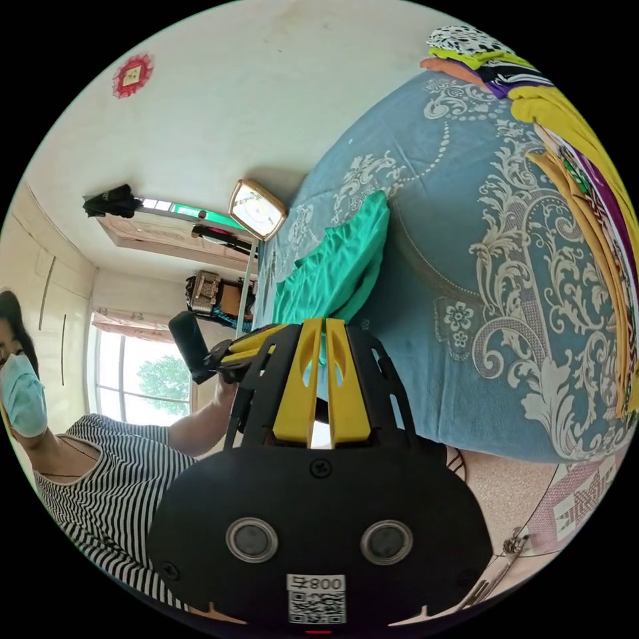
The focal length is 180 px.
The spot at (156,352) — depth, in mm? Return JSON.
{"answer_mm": 3018}
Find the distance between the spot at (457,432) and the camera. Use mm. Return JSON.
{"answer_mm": 204}
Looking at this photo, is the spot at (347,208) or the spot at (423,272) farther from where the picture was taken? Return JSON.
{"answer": "spot at (347,208)"}
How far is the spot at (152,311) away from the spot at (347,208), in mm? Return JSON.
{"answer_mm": 4205}
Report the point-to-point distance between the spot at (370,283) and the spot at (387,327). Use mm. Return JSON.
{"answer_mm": 99}
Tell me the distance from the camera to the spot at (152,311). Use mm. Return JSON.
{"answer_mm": 2873}
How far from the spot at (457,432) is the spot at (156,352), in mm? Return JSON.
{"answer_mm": 4661}
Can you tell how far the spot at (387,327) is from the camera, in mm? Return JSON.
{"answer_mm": 372}
